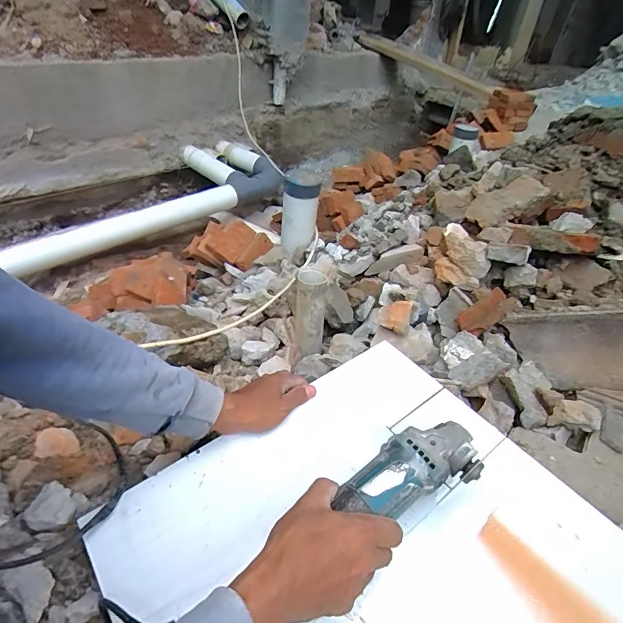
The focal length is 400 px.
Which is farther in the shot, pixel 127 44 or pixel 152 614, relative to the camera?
pixel 127 44

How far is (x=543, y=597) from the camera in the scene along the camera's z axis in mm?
431

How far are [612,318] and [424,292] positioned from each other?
0.36m

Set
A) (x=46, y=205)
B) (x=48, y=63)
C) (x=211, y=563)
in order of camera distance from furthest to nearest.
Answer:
(x=46, y=205), (x=48, y=63), (x=211, y=563)

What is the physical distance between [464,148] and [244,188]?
3.968ft

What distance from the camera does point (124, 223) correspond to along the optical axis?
248.1cm

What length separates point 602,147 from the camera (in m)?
1.11

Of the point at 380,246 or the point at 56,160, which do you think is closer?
the point at 380,246

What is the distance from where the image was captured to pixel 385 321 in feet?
2.72

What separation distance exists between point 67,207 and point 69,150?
1.177ft

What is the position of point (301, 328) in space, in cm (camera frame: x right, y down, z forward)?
(-2.0, 3.7, 86.5)

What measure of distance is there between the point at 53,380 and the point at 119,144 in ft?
7.64

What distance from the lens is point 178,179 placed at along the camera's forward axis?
2.69 m

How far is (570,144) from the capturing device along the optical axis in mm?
1171

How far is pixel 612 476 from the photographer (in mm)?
647

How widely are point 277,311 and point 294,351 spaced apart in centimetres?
21.7

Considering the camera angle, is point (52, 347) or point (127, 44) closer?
point (52, 347)

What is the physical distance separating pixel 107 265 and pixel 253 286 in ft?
3.01

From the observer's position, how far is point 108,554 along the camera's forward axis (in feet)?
1.41

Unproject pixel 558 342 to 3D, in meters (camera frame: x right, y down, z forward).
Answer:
(0.509, 0.063, 0.832)

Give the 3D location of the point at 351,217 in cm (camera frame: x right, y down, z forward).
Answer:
(19.6, -46.2, 199.6)

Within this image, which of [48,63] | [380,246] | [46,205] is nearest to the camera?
[380,246]

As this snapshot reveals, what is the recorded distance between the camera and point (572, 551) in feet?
1.53
